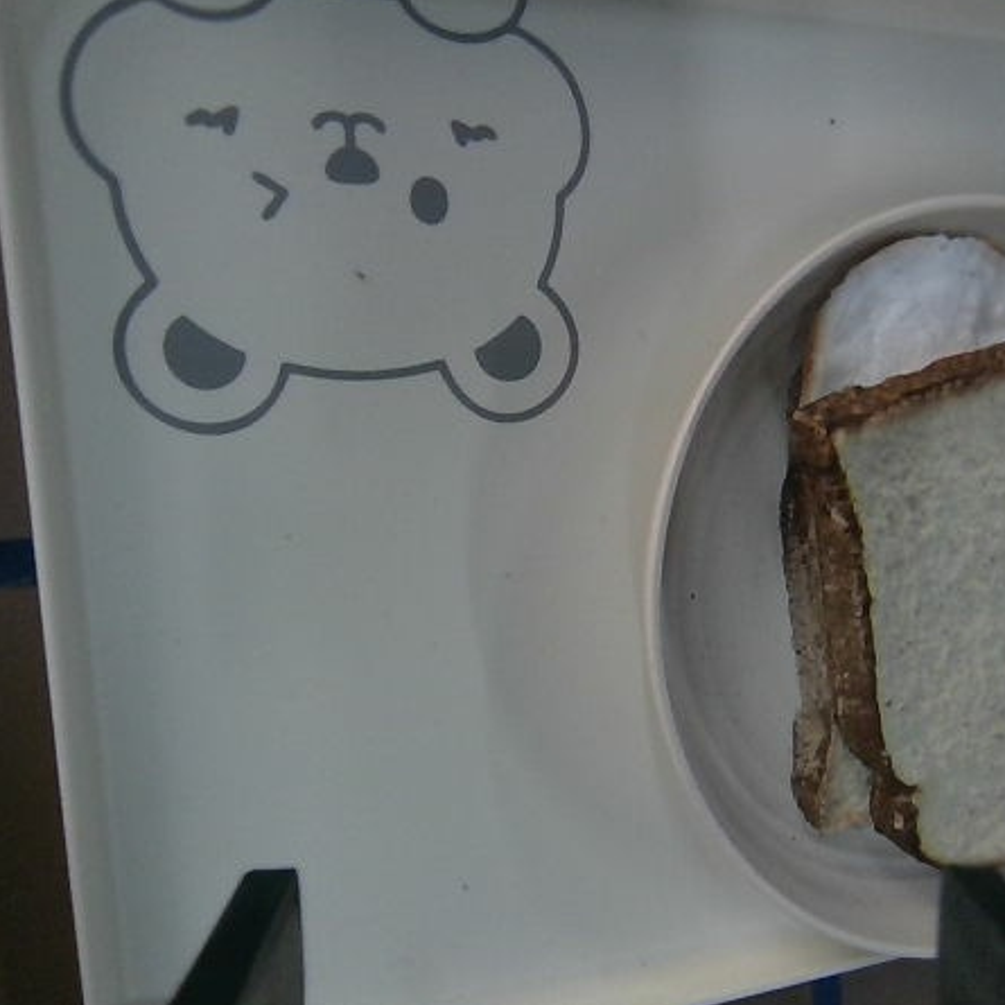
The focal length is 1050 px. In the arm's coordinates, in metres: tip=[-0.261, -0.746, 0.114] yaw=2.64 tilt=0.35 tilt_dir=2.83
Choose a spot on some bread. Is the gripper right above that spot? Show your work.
Bread: pixel (988, 504)
Where the gripper would land: (455, 746)
Offset right in the picture: about 0.117 m
Offset up in the picture: about 0.055 m
Picture right, in the arm's axes = (cos(yaw), sin(yaw)) = (cos(2.64), sin(2.64)) = (-0.877, 0.481)
Picture up, in the arm's axes = (-sin(yaw), cos(yaw)) = (-0.481, -0.877)
Move = offset right * picture right + offset up * picture up = 0.117 * (-0.877, 0.481) + 0.055 * (-0.481, -0.877) = (-0.129, 0.008) m
New position = tip + move = (-0.261, -0.746) + (-0.129, 0.008) = (-0.390, -0.738) m
Length of the move = sqrt((-0.129)^2 + 0.008^2) = 0.129 m
Lined up (within 0.02 m)? 0.129 >= 0.02, so no
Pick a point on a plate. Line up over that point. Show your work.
Plate: pixel (717, 610)
Where the gripper would land: (455, 746)
Offset right in the picture: about 0.068 m
Offset up in the picture: about 0.028 m
Picture right, in the arm's axes = (cos(yaw), sin(yaw)) = (cos(2.64), sin(2.64)) = (-0.877, 0.481)
Picture up, in the arm's axes = (-sin(yaw), cos(yaw)) = (-0.481, -0.877)
Move = offset right * picture right + offset up * picture up = 0.068 * (-0.877, 0.481) + 0.028 * (-0.481, -0.877) = (-0.073, 0.008) m
New position = tip + move = (-0.261, -0.746) + (-0.073, 0.008) = (-0.334, -0.738) m
Length of the move = sqrt((-0.073)^2 + 0.008^2) = 0.073 m
Already lined up (within 0.02 m)? 0.073 >= 0.02, so no
